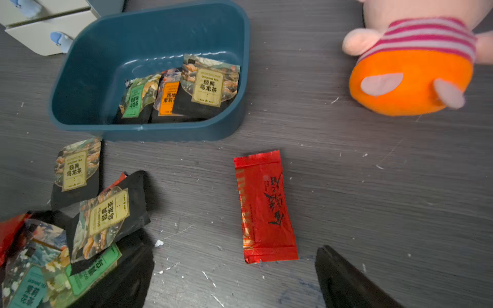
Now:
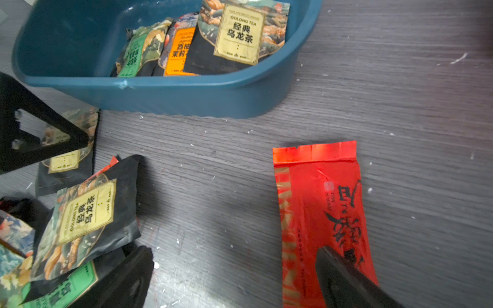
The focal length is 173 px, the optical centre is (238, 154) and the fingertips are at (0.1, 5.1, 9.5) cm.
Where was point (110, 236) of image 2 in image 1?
[129, 224]
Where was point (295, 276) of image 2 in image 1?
[249, 231]
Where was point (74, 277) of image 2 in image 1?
[104, 255]
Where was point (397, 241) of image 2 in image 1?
[304, 205]
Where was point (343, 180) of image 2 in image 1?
[273, 173]
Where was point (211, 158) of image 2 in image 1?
[196, 167]
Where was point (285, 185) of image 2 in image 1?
[242, 179]
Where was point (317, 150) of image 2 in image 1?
[259, 157]
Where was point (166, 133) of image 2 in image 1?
[162, 152]
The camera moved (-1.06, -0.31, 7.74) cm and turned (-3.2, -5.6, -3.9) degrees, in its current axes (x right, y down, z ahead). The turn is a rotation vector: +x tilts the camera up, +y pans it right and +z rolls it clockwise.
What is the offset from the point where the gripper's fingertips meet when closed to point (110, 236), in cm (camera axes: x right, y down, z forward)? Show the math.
Same point in image 1: (129, 224)
Lens distortion: small
Corrected for the turn = (129, 224) rotated by (3.2, 5.6, 3.9) degrees = (149, 203)
Disparity in x = 149 − 110 = 39 px
Pixels from centre = 149 − 238 = -89 px
Depth = (focal length × move right − pixels from centre × move ahead) ÷ disparity = (173 × (-1.06) − (-89) × 7.74) ÷ 39 = (-183.38 − (-688.86)) ÷ 39 = 505.48 ÷ 39 = 13.0 cm
Right of the camera ≈ -9.7 cm
Down from the camera ≈ 5.7 cm
Offset = (right, down, depth) − fingertips = (-9.7, 5.7, 13.0) − (0.1, 5.1, 9.5) = (-9.8, 0.6, 3.5) cm
Between the fingers? no
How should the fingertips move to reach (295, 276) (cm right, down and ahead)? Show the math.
Same point in image 1: (249, 231)
Lens distortion: small
Corrected for the turn = (249, 231) rotated by (3.2, 5.6, 3.9) degrees = (261, 221)
Disparity in y = 221 − 276 = -55 px
Pixels from centre = 221 − 154 = 67 px
Depth = (focal length × move down − pixels from centre × move ahead) ÷ disparity = (173 × (-0.31) − 67 × 7.74) ÷ (-55) = (-53.63 − 518.58) ÷ (-55) = -572.21 ÷ (-55) = 10.4 cm
Right of the camera ≈ 3.5 cm
Down from the camera ≈ 6.8 cm
Offset = (right, down, depth) − fingertips = (3.5, 6.8, 10.4) − (0.1, 5.1, 9.5) = (3.4, 1.7, 0.9) cm
Between the fingers? no
